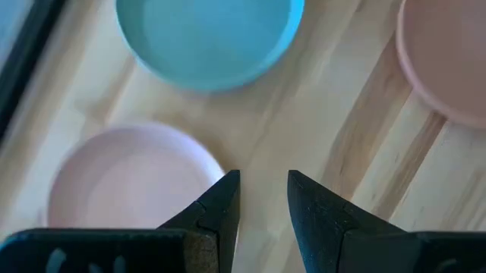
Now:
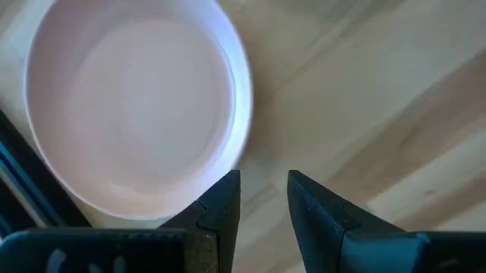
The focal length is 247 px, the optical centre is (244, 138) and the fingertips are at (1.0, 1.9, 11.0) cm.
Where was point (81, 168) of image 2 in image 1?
out of view
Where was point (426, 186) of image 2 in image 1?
[370, 192]
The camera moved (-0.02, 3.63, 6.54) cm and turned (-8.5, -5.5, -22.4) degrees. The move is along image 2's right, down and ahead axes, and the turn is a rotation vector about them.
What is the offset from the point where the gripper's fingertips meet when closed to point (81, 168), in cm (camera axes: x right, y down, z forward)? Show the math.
Match in image 1: out of view, so can't triangulate
Estimated depth ≈ 22.3 cm
Right of the camera ≈ -14.9 cm
Down from the camera ≈ 2.8 cm
Offset = (right, down, depth) - fingertips = (-14.9, 2.8, 22.3) - (1.0, 1.9, 11.0) = (-15.9, 0.9, 11.3) cm
Is that point where the fingertips would close? no
